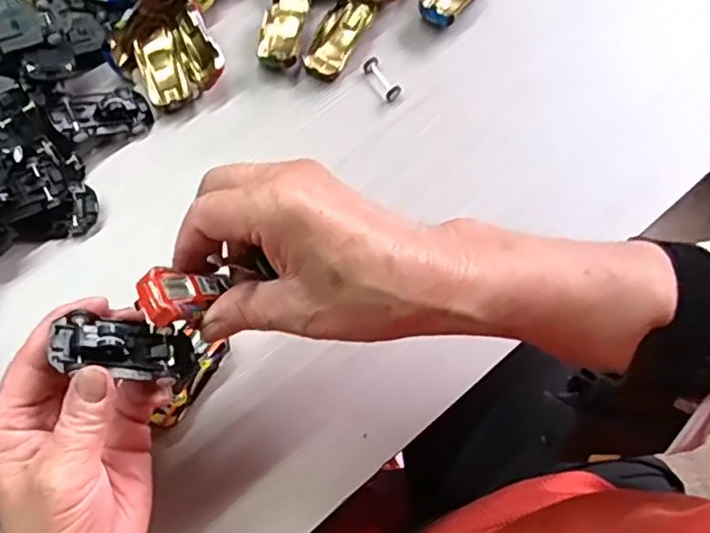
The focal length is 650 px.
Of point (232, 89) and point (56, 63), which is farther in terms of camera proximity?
point (232, 89)

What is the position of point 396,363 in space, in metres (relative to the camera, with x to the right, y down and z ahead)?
(0.023, 0.056, 0.375)

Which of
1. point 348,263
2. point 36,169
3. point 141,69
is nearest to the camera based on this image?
point 348,263

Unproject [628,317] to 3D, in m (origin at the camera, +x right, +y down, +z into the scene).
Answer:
(0.109, 0.021, 0.278)

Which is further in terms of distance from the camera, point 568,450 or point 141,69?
point 141,69

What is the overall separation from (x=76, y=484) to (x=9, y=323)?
0.490 feet

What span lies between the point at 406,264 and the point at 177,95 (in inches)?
9.76

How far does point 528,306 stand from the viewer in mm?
269

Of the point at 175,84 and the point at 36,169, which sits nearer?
the point at 36,169

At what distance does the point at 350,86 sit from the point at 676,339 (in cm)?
26.2

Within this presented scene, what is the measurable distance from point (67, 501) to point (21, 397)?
5.4 cm

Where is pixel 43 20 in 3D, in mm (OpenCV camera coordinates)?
(-191, -150, 393)

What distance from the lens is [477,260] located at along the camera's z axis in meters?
0.272

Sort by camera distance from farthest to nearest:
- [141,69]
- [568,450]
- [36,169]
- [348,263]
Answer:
[141,69]
[36,169]
[568,450]
[348,263]

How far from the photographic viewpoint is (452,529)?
16.85 inches

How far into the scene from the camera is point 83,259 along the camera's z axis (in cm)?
38.2

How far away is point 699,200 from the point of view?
1312mm

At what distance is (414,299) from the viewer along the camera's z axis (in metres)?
0.261

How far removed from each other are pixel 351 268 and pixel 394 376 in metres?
0.136

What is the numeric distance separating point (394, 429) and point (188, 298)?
15.1 cm

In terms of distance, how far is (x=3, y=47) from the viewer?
1.262 feet

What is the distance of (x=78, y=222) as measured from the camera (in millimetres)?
384

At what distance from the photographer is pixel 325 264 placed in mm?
257
